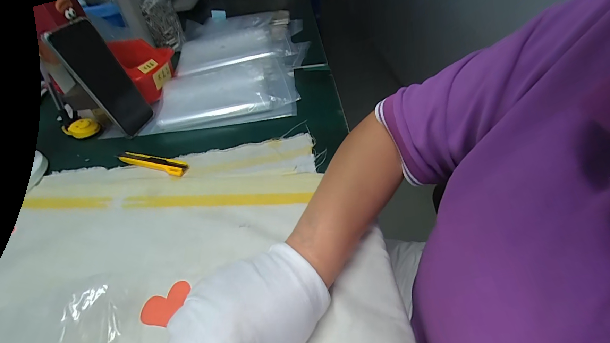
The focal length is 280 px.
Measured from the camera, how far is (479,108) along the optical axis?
0.21 metres

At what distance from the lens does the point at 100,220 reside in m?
0.33

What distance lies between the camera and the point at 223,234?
0.989ft

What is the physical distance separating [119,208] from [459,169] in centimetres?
38.1

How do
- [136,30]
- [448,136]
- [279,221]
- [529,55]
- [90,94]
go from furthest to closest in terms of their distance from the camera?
[136,30] → [90,94] → [279,221] → [448,136] → [529,55]

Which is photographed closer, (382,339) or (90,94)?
(382,339)

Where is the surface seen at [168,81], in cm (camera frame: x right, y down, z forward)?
(-27.7, -18.3, 55.8)

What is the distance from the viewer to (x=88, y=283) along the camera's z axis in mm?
270

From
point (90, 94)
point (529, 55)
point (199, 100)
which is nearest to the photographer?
point (529, 55)

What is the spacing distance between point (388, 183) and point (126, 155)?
0.38 metres

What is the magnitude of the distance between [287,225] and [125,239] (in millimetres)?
182

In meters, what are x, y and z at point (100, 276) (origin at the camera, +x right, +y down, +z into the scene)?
(-0.203, 0.104, 0.273)

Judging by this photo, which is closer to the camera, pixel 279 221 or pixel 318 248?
pixel 318 248

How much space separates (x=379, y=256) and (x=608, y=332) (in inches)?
6.10

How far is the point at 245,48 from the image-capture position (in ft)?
2.09

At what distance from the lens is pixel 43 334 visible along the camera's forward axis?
0.797 ft

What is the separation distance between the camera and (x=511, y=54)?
0.647 feet

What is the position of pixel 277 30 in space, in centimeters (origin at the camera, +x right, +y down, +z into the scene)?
(-7.6, -39.0, 75.9)

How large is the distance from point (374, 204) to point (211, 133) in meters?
0.32

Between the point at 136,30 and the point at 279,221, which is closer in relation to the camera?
the point at 279,221

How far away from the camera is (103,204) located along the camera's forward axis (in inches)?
13.87

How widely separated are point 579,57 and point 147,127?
1.722 ft

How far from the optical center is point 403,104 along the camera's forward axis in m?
0.28
